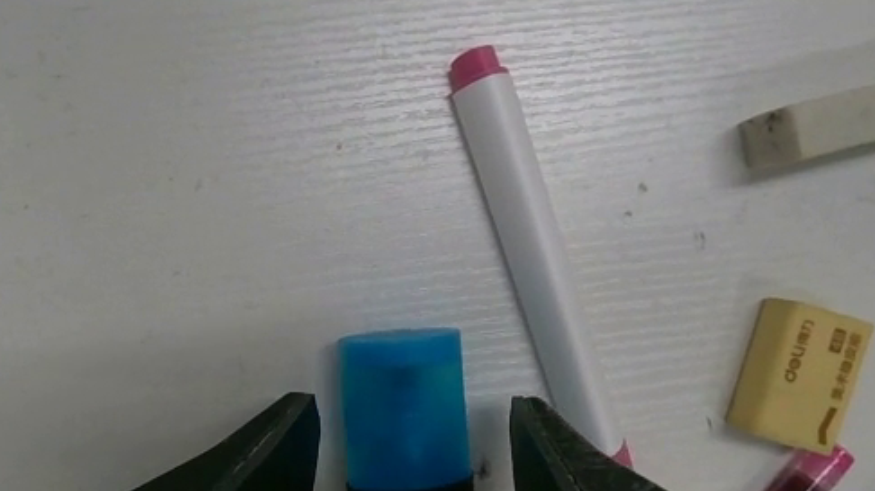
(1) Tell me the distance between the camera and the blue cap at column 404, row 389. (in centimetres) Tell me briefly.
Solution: 14.4 cm from the camera.
